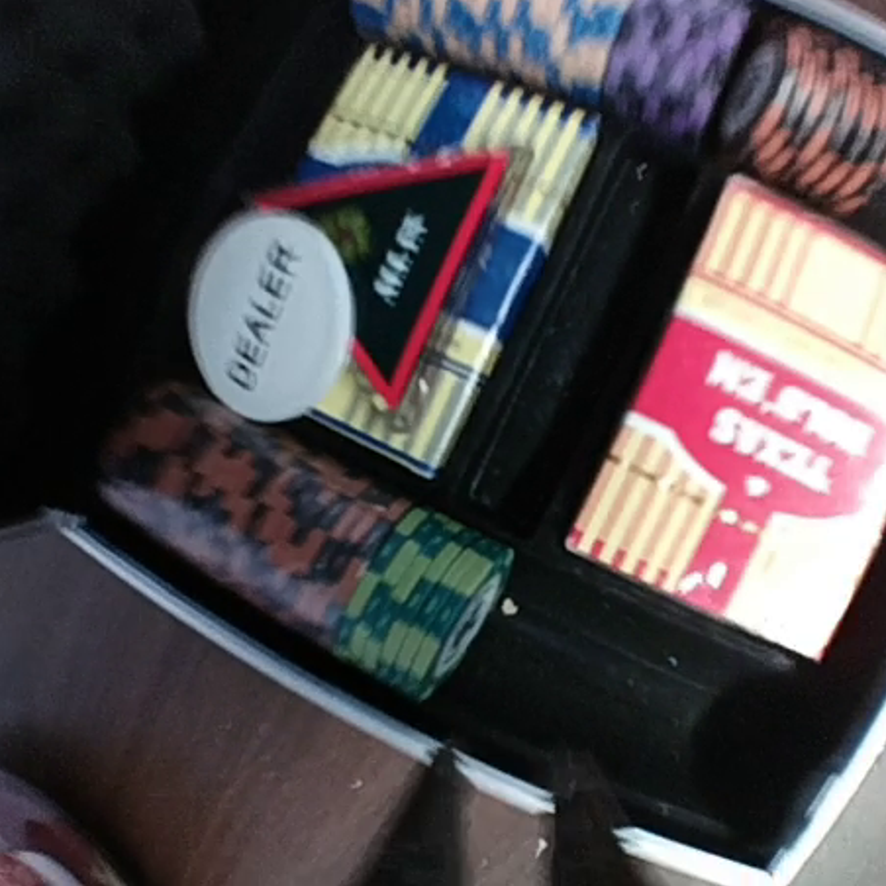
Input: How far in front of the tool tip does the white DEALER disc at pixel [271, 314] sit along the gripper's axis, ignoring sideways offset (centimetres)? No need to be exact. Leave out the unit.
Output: 7
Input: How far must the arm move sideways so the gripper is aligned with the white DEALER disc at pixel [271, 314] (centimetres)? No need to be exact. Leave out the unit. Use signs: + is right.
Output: -5
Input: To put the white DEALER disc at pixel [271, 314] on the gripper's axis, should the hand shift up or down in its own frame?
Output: up
